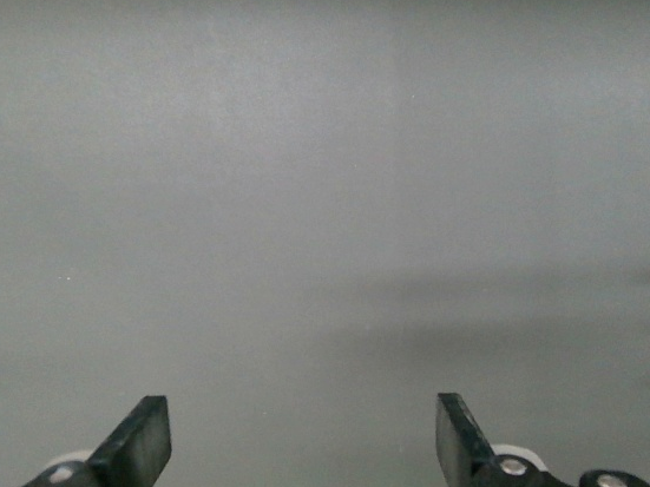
what is distance of the spot at column 336, row 337 to the camera
No need to be exact.
As far as I can tell, the spot at column 336, row 337 is 594 mm from the camera.
The spot at column 302, row 313 — depth? No need to be exact.
The range from the camera to the spot at column 302, row 313 is 589 mm.
How far off is the spot at column 543, row 137 from whoever took this picture? No need to be exact.
The spot at column 543, row 137 is at a depth of 547 mm.
how far away is the spot at column 153, row 113 from the camera in this shot
No need to be exact.
Along the camera's viewing axis, the spot at column 153, row 113 is 551 mm out.
Distance, the spot at column 153, row 113 to the spot at column 543, row 137? No need to be exact.
Measured point to point, the spot at column 153, row 113 and the spot at column 543, row 137 are 469 mm apart.
The spot at column 485, row 380: less than 1000 mm from camera?
Yep.
Can you tell how far the spot at column 92, row 285 is from the camera? No need to be exact.
From the viewpoint of this photo, the spot at column 92, row 285 is 589 mm away.
Work out how far the spot at column 497, row 344 is from the camera's viewpoint. No need to be exact.
As far as I can tell, the spot at column 497, row 344 is 591 mm from the camera.
